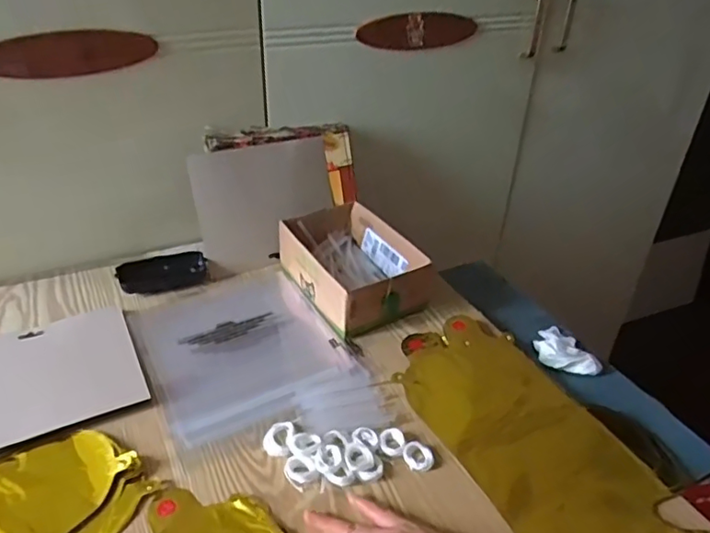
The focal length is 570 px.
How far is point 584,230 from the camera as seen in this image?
4.299ft

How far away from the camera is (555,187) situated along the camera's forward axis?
128.4 centimetres

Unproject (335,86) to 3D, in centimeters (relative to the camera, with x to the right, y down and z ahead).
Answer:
(-3.2, -28.7, 90.9)

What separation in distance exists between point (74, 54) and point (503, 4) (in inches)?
24.80

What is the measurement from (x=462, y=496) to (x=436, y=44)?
684 mm

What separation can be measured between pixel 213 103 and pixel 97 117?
148 millimetres

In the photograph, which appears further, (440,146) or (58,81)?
(440,146)

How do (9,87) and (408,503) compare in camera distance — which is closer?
(408,503)

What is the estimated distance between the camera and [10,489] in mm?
489

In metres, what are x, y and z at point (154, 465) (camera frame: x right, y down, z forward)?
(-0.184, 0.182, 0.521)

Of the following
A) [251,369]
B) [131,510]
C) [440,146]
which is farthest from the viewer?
[440,146]

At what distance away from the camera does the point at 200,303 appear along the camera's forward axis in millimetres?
733

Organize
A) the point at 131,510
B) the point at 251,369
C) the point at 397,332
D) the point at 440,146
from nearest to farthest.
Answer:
the point at 131,510 < the point at 251,369 < the point at 397,332 < the point at 440,146

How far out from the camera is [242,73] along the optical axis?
2.539ft

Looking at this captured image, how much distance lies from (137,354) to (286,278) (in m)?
0.224

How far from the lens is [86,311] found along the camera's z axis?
710 millimetres

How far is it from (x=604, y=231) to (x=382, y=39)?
74.5 centimetres

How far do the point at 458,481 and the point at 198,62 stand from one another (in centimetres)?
60.1

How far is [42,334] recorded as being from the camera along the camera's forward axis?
25.96 inches

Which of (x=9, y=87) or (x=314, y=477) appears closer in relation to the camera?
(x=314, y=477)

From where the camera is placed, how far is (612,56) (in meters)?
1.051

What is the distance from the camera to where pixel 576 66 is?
3.624ft

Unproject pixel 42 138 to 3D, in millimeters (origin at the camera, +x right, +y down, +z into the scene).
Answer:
(-380, -156, 693)
